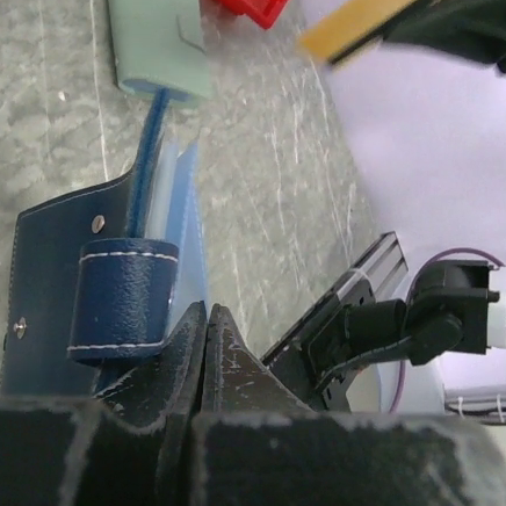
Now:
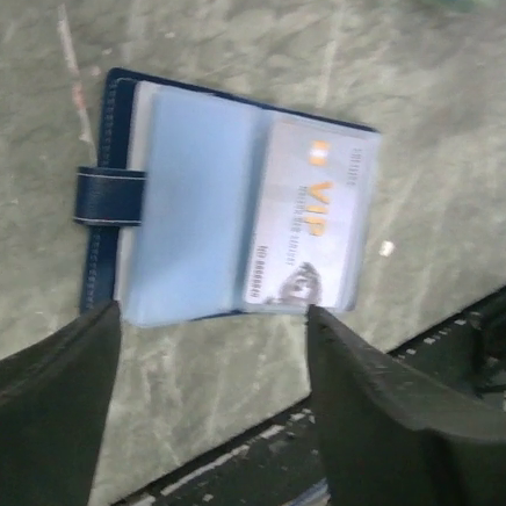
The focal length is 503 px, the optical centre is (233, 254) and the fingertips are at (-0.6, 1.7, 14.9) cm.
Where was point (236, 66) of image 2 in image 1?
[27, 158]
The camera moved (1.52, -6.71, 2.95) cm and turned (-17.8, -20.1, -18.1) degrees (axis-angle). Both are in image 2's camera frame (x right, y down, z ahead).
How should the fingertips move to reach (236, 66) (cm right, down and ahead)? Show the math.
Same point in image 1: (27, 158)
Lens distortion: small
Without the rotation = (27, 158) rotated by (17.8, 20.1, 18.1) degrees = (266, -43)
Parallax in y = -43 - 66 = -109 px
Pixels from centre = -43 - 254 = -297 px
Depth = (focal length · move down - pixels from centre · move ahead) / parallax = (503 · (-6.71) - (-297) · 2.95) / (-109) = (-3375.13 - (-876.15)) / (-109) = -2498.98 / (-109) = 22.9 cm
Right of the camera = (x - centre x) · depth / focal length = (236 - 233) · 22.9 / 503 = 0.1 cm
Down from the camera = (y - centre y) · depth / focal length = (66 - 254) · 22.9 / 503 = -8.6 cm
Offset = (right, down, depth) - fingertips = (0.1, -8.6, 22.9) - (-0.6, 1.7, 14.9) = (0.7, -10.3, 8.0) cm
Is that point where the fingertips would close? no
